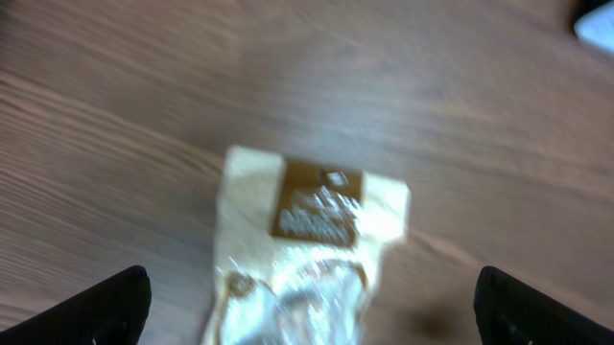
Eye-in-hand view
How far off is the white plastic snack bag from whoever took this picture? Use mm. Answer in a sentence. The distance from the camera to the white plastic snack bag is 248 mm.
